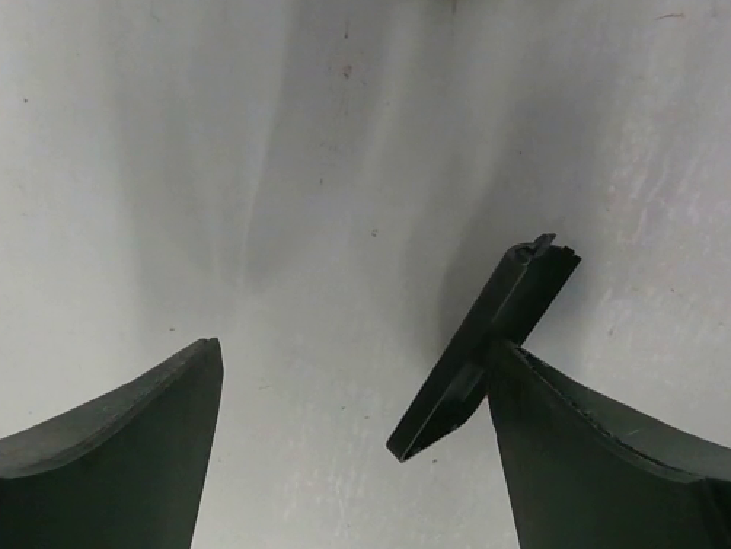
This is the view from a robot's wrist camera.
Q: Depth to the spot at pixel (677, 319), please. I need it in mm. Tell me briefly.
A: I'd say 141 mm.
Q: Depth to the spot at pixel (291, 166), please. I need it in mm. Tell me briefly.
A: I'd say 147 mm.
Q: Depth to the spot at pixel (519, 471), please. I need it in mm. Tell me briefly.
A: I'd say 121 mm.
